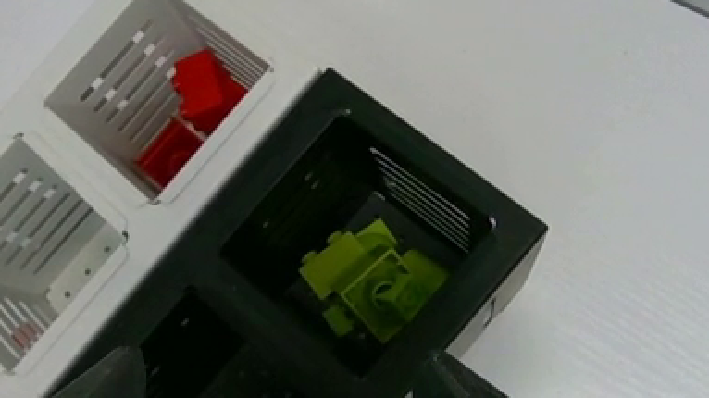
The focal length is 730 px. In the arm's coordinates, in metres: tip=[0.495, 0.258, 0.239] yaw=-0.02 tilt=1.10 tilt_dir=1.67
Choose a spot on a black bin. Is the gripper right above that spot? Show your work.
Black bin: at (509, 250)
Where the gripper would land: (361, 393)
Offset right in the image ≈ 0.055 m
Offset up in the image ≈ 0.049 m
Image right, in the arm's axes = (cos(yaw), sin(yaw)) = (cos(-0.02), sin(-0.02)) = (1.000, -0.020)
Image up, in the arm's axes = (-sin(yaw), cos(yaw)) = (0.020, 1.000)
Move = offset right * image right + offset up * image up = 0.055 * (1.000, -0.020) + 0.049 * (0.020, 1.000) = (0.056, 0.048) m
Target = tip + move = (0.495, 0.258) + (0.056, 0.048) = (0.551, 0.306) m
Length of the move = sqrt(0.056^2 + 0.048^2) = 0.074 m
Lined up (within 0.02 m)? 0.074 >= 0.02, so no
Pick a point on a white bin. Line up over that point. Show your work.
White bin: at (121, 74)
Where the gripper would land: (361, 393)
Offset right in the image ≈ -0.113 m
Offset up in the image ≈ 0.154 m
Image right, in the arm's axes = (cos(yaw), sin(yaw)) = (cos(-0.02), sin(-0.02)) = (1.000, -0.020)
Image up, in the arm's axes = (-sin(yaw), cos(yaw)) = (0.020, 1.000)
Move = offset right * image right + offset up * image up = -0.113 * (1.000, -0.020) + 0.154 * (0.020, 1.000) = (-0.110, 0.156) m
Target = tip + move = (0.495, 0.258) + (-0.110, 0.156) = (0.385, 0.414) m
Length of the move = sqrt((-0.110)^2 + 0.156^2) = 0.191 m
Lined up already (within 0.02 m)? 0.191 >= 0.02, so no
